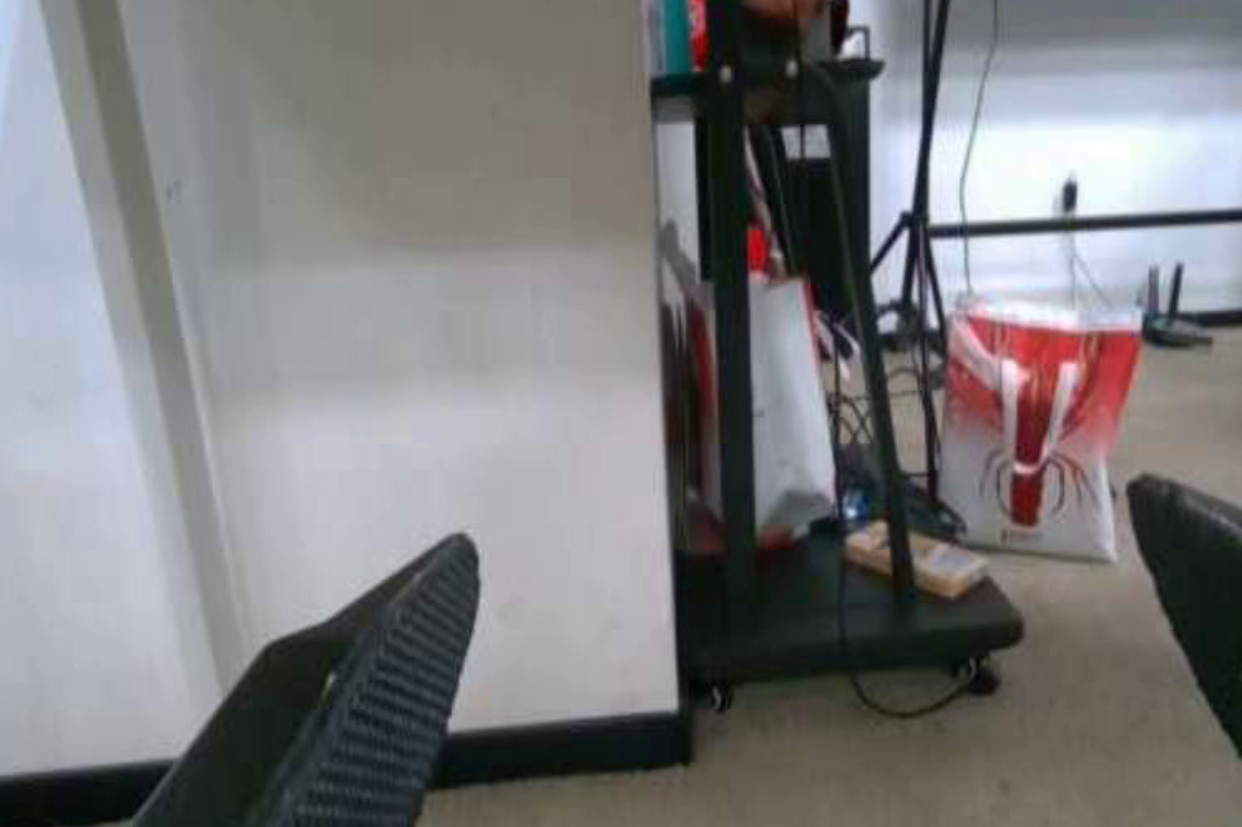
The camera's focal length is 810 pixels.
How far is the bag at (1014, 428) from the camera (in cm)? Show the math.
True size ≈ 26.1 cm
Opposite edges: (943, 424), (1116, 435)
Size in the image = sqrt((1116 - 943)^2 + (435 - 424)^2) = 173 px
Depth = focal length * true size / size in the image = 810 * 26.1 / 173 = 122.2 cm
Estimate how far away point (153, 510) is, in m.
0.74
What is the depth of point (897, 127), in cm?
275.9
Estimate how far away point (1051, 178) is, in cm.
293.3
